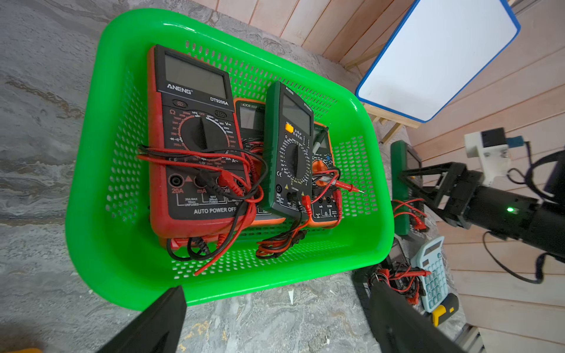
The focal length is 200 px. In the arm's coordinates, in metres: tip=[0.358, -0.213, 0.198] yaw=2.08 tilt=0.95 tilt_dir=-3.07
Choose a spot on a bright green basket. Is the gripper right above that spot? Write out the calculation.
Bright green basket: at (126, 267)
Going straight down, the gripper lands at: (224, 279)
Error right in the image ≈ -0.071 m
Error up in the image ≈ 0.009 m
Image right, in the arm's axes = (cos(yaw), sin(yaw)) = (cos(2.08), sin(2.08)) = (-0.487, 0.873)
Image up, in the arm's axes = (-sin(yaw), cos(yaw)) = (-0.873, -0.487)
Move = error right × image right + error up × image up = -0.071 × (-0.487, 0.873) + 0.009 × (-0.873, -0.487) = (0.027, -0.066) m
New position = tip + move = (0.358, -0.213) + (0.027, -0.066) = (0.385, -0.279) m
Length of the move = √(0.027² + (-0.066)²) = 0.071 m
Lined up (within 0.02 m)? 0.071 ≥ 0.02, so no
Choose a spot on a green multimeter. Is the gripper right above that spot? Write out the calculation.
Green multimeter: at (289, 115)
Going straight down, the gripper lands at: (224, 279)
Error right in the image ≈ 0.072 m
Error up in the image ≈ 0.184 m
Image right, in the arm's axes = (cos(yaw), sin(yaw)) = (cos(2.08), sin(2.08)) = (-0.487, 0.873)
Image up, in the arm's axes = (-sin(yaw), cos(yaw)) = (-0.873, -0.487)
Move = error right × image right + error up × image up = 0.072 × (-0.487, 0.873) + 0.184 × (-0.873, -0.487) = (-0.196, -0.027) m
New position = tip + move = (0.358, -0.213) + (-0.196, -0.027) = (0.162, -0.240) m
Length of the move = √((-0.196)² + (-0.027)²) = 0.198 m
Lined up (within 0.02 m)? 0.198 ≥ 0.02, so no
